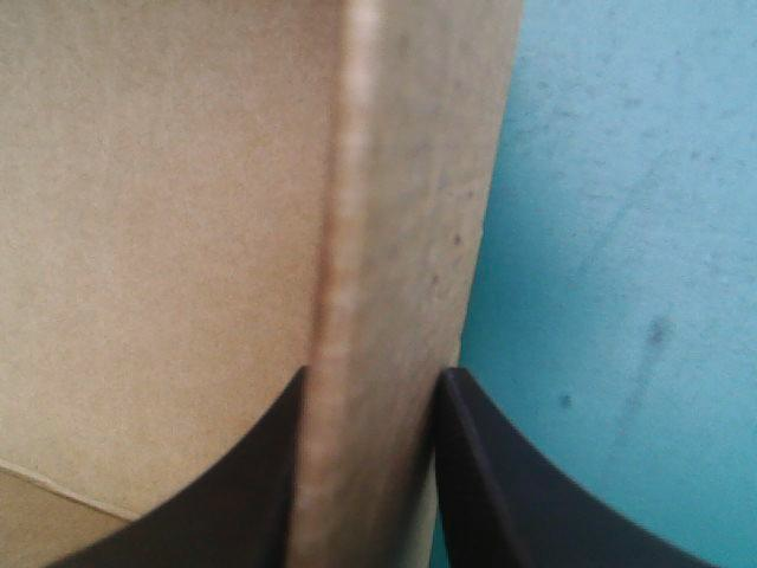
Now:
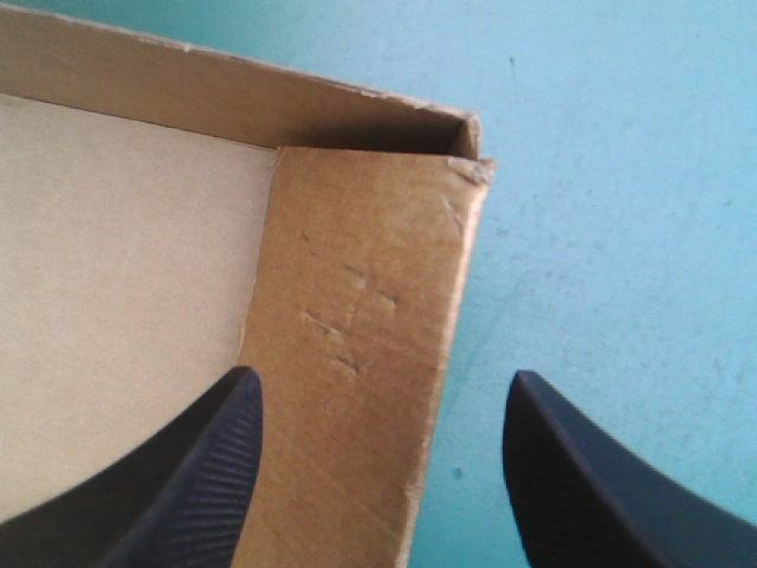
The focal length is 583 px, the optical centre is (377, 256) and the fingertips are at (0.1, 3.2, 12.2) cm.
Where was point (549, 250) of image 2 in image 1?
[699, 122]
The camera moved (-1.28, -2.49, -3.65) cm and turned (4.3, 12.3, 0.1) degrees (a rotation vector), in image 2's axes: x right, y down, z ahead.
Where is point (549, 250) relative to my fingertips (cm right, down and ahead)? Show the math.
In image 1: (699, 122)
Lens distortion: small
With the camera's turn undone = (699, 122) rotated by (-4.3, -12.3, -0.1) degrees = (548, 177)
Shift in y = 177 − 250 = -73 px
Pixels from centre = 177 − 256 = -79 px
Depth = (focal length × move down − pixels from centre × move ahead) ÷ shift = (583 × (-2.49) − (-79) × (-3.65)) ÷ (-73) = (-1451.67 − 288.35) ÷ (-73) = -1740.02 ÷ (-73) = 23.8 cm
Right of the camera = (x − centre x) × depth ÷ focal length = (549 − 377) × 23.8 ÷ 583 = 7.0 cm
Down from the camera = (y − centre y) × depth ÷ focal length = (250 − 256) × 23.8 ÷ 583 = -0.2 cm
From the fingertips = (right, down, depth) − fingertips = (7.0, -0.2, 23.8) − (0.1, 3.2, 12.2) = (6.9, -3.4, 11.6) cm
If I closed now, would that point be between the fingertips? no
